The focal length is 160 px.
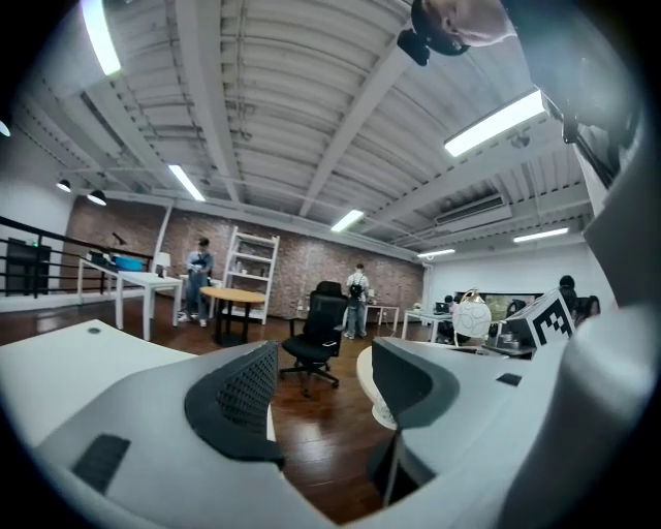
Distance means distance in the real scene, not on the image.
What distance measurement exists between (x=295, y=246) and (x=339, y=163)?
2561mm

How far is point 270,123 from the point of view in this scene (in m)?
1.62

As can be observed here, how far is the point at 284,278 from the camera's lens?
13.572 feet

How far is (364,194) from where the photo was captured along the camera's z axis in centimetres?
311.0

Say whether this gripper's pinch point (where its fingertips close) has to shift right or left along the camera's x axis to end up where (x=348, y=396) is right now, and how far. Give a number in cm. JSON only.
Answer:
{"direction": "right", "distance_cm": 21.6}

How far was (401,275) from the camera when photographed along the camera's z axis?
5681 mm

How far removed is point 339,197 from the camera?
3.38 metres

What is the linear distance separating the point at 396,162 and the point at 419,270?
5.31 meters

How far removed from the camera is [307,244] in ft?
14.61

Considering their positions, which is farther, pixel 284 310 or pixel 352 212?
pixel 284 310

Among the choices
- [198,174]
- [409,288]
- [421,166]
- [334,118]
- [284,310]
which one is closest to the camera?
[334,118]

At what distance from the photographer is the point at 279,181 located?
2992 mm

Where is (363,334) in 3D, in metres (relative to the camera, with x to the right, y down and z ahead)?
(0.876, 1.791, 3.600)

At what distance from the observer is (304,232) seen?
4392mm

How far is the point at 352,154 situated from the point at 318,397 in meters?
3.14

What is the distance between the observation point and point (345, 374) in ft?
5.86

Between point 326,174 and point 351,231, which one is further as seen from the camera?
point 351,231

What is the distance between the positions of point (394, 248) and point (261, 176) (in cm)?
473.3

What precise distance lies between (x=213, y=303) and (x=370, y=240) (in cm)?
451.7

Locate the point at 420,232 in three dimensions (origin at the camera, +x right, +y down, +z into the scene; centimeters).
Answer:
(251.3, -77.5, 381.0)

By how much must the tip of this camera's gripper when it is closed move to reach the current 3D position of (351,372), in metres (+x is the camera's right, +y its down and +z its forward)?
(0.321, 1.454, 1.742)

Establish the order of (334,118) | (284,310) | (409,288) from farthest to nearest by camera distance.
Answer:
1. (409,288)
2. (284,310)
3. (334,118)

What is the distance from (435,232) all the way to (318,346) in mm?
4314

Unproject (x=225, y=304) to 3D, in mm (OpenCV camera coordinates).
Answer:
(-2522, 1058, 3413)

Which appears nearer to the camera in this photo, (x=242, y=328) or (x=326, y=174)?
(x=326, y=174)

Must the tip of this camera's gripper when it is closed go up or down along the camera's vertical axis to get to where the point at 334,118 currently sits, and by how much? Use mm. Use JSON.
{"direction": "up", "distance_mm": 1798}

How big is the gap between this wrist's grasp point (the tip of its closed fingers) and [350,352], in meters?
2.90
